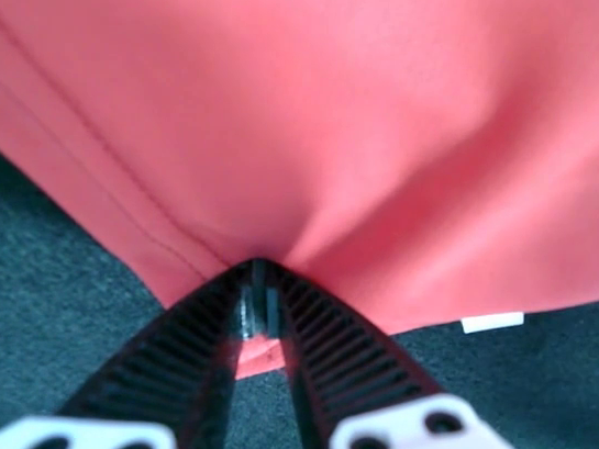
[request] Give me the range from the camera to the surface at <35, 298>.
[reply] 6.4 in
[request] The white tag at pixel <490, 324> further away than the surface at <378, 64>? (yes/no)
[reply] yes
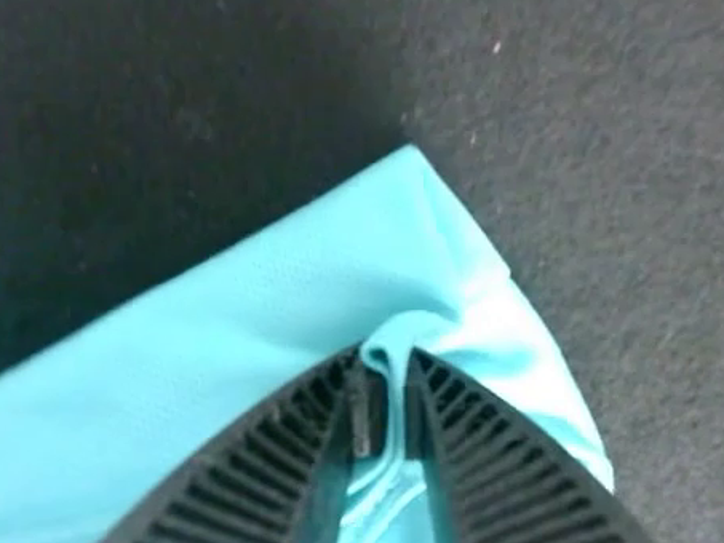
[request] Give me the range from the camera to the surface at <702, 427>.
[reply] 5.9 in
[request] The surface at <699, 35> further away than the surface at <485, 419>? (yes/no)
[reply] yes
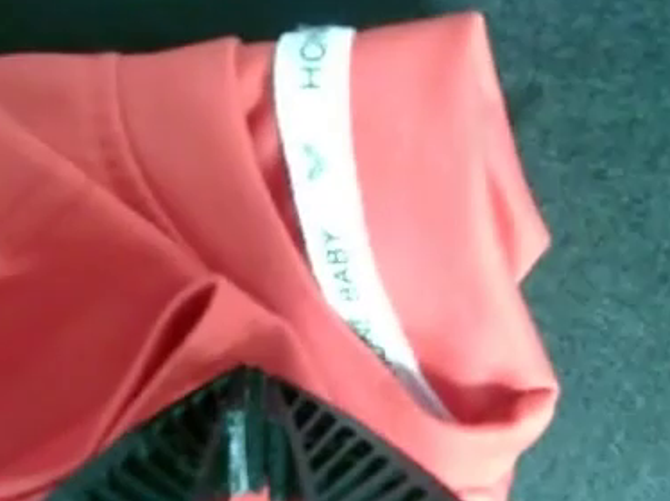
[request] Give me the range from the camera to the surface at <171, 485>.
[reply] 3.9 in
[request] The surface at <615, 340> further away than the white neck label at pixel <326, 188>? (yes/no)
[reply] yes
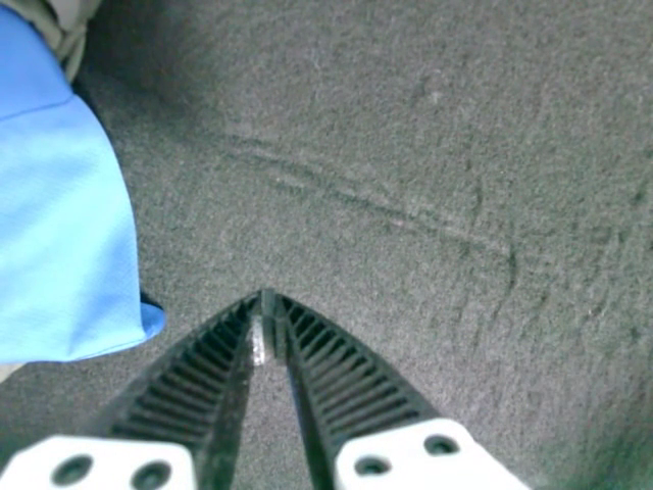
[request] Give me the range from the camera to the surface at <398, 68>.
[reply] 7.2 in
